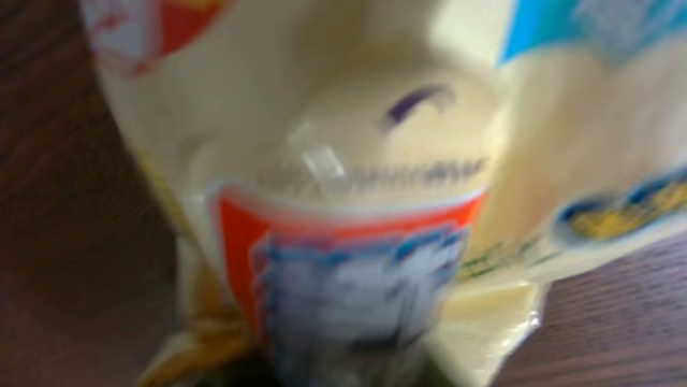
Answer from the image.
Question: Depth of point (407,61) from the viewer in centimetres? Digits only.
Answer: 8.0

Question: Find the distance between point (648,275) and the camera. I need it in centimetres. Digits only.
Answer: 9.3

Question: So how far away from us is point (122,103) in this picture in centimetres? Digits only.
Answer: 9.5

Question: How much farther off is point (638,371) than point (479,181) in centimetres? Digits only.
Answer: 2.0

